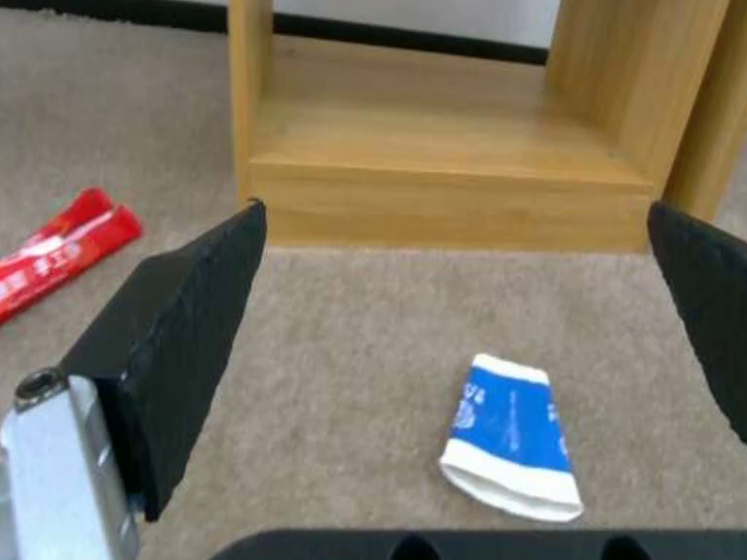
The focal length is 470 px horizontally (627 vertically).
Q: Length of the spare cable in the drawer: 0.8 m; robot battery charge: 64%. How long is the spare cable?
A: 0.8 m
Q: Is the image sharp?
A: No, the image is somewhat soft and blurry.
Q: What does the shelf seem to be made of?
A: Light wood or wood-look board
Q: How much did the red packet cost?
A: I can't tell the red packet's price from a photo.
Q: Width across the flattened blue-and-white carton located at <512, 436>, please. A rough figure will do. Answer in a sentence.
A: The breadth of the flattened blue-and-white carton located at <512, 436> is about 0.11 m.
Q: How far away does the flattened blue-and-white carton located at <512, 436> sit from the point where this was shot? A rough figure will do. Answer in a sentence.
A: The z-distance from the camera to the flattened blue-and-white carton located at <512, 436> is 0.45 m.
